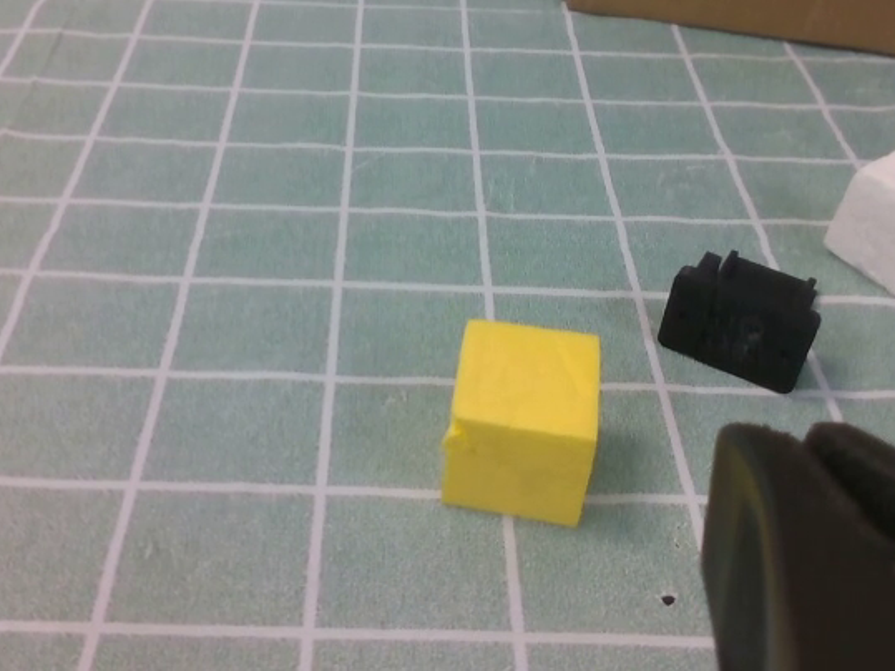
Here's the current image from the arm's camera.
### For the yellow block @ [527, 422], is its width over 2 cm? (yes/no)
yes

